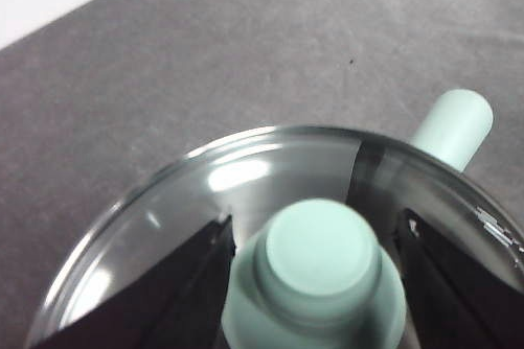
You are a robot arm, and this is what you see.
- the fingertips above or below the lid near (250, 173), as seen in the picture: below
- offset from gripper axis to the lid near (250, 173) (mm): left by 28 and down by 22
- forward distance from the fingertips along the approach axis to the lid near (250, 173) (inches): 2.8
